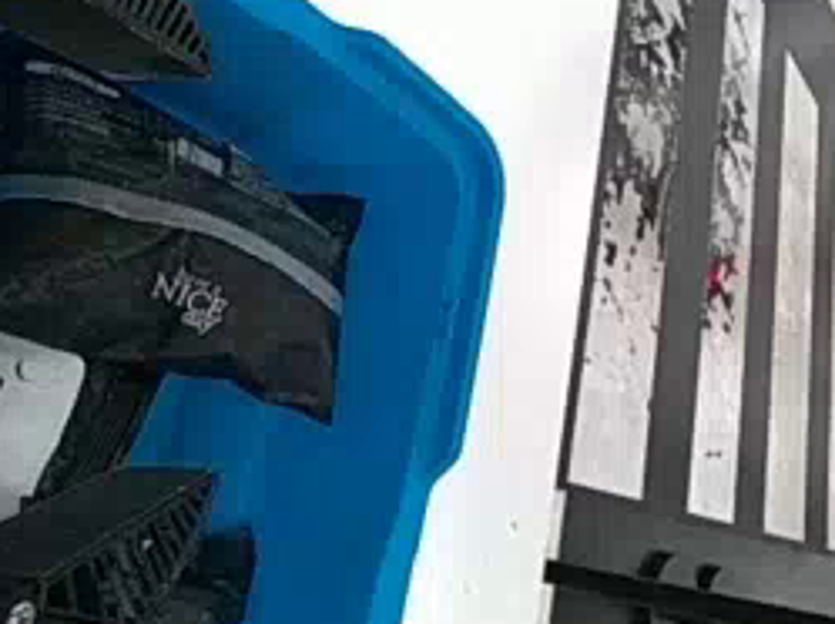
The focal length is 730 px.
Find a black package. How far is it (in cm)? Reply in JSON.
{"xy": [112, 243], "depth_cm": 18.7}
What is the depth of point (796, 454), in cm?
323.4
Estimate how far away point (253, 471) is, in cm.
25.5
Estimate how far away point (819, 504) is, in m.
3.448
